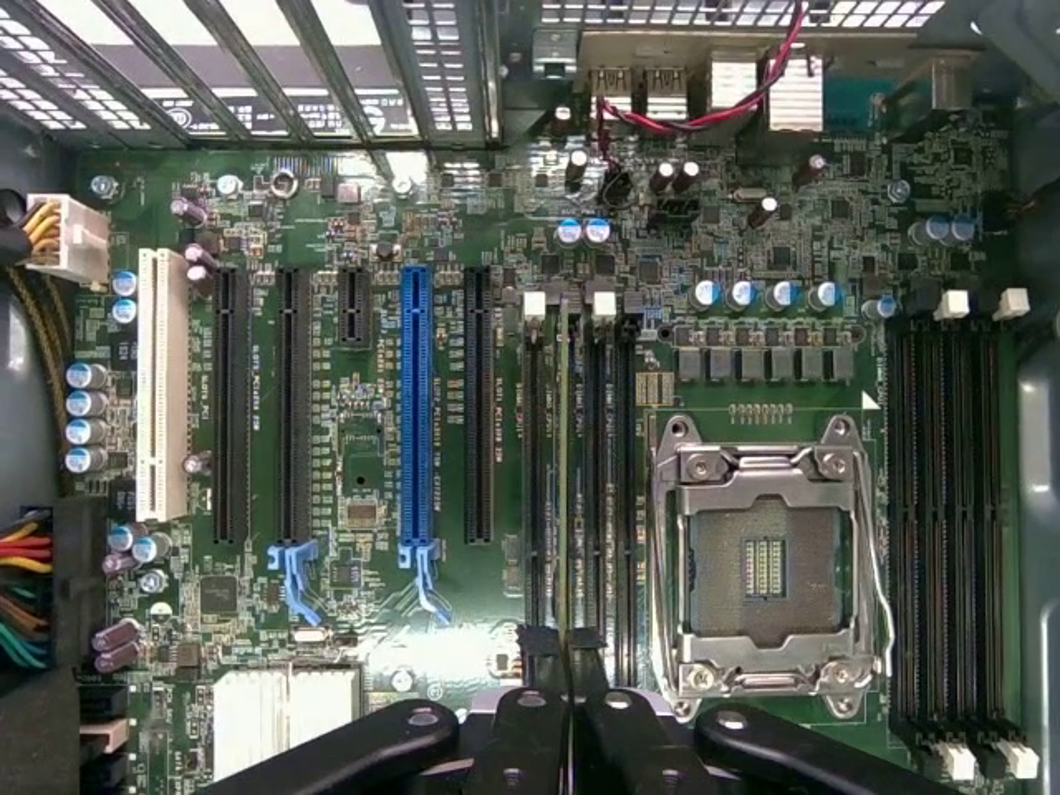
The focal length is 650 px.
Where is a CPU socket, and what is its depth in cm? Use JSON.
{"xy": [764, 558], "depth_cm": 21.8}
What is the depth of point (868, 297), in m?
0.224
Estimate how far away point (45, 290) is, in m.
0.205
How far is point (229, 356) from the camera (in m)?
0.212
